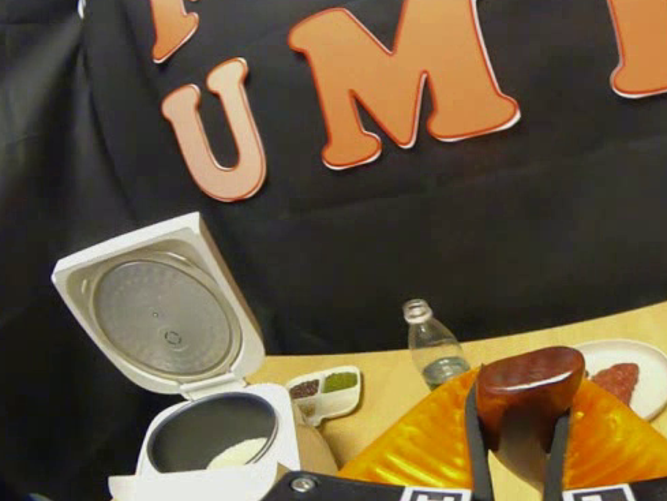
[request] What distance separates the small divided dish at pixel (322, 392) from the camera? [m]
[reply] The estimated depth of the small divided dish at pixel (322, 392) from the camera is 0.734 meters.
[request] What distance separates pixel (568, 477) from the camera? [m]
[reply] The estimated depth of pixel (568, 477) from the camera is 0.074 meters.
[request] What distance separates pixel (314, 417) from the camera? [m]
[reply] The estimated depth of pixel (314, 417) from the camera is 0.667 meters.
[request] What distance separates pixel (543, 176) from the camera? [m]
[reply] The estimated depth of pixel (543, 176) from the camera is 0.618 meters.
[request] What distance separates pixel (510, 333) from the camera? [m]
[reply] The estimated depth of pixel (510, 333) from the camera is 0.764 meters.
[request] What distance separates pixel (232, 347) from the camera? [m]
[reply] The estimated depth of pixel (232, 347) from the camera is 0.541 meters.
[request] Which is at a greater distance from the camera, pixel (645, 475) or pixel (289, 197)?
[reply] Of pixel (645, 475) and pixel (289, 197), the one farther from the camera is pixel (289, 197).
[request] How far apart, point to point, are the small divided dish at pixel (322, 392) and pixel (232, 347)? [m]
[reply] A string stretched from the small divided dish at pixel (322, 392) to pixel (232, 347) would measure 0.256 meters.
